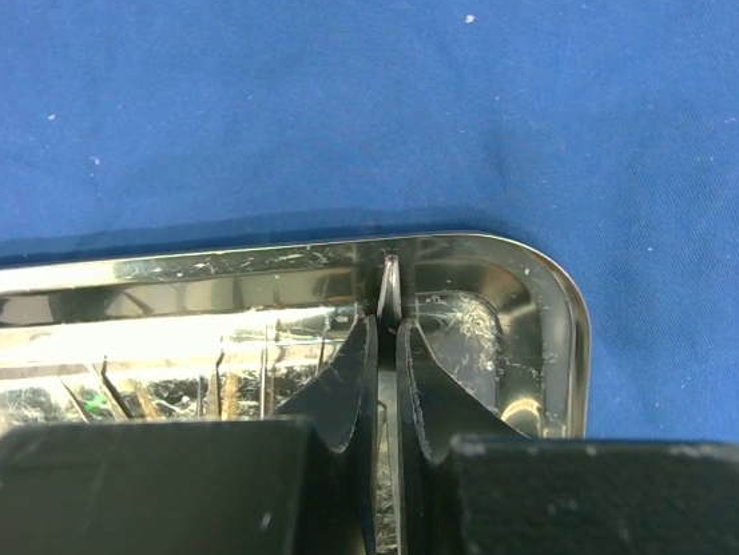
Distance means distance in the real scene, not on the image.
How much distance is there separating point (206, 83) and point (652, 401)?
0.153 m

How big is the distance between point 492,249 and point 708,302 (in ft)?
0.214

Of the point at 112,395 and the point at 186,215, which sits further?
the point at 112,395

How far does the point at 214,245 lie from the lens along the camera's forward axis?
142mm

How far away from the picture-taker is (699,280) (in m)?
0.139

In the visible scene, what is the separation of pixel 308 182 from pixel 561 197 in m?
0.065

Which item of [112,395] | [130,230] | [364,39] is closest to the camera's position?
[364,39]

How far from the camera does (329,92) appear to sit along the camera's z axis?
0.411 feet

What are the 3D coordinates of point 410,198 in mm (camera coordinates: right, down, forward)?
(11, -20, 134)

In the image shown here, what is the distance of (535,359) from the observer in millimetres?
150

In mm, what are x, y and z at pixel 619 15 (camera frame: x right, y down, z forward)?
(57, -60, 115)

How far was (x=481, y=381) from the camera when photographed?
6.14 inches

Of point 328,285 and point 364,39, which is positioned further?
point 328,285

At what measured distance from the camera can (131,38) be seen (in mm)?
123

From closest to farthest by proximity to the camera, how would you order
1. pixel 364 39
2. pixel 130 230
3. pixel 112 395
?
1. pixel 364 39
2. pixel 130 230
3. pixel 112 395

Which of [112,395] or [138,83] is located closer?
[138,83]

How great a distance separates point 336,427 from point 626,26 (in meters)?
0.109

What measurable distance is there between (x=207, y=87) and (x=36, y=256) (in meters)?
0.068

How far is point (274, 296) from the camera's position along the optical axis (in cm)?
14.8

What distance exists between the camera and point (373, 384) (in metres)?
0.099

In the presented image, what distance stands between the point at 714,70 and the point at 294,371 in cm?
13.4

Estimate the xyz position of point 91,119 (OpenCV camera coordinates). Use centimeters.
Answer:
(-6.8, -3.9, 13.0)

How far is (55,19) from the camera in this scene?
122 millimetres
